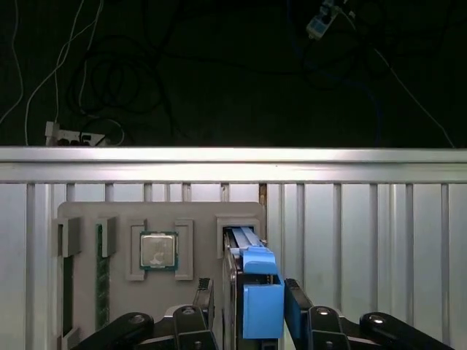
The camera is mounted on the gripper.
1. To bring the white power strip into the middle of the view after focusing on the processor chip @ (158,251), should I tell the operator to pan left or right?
left
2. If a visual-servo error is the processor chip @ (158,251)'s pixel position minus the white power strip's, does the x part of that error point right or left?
right
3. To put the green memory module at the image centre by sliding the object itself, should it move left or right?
right
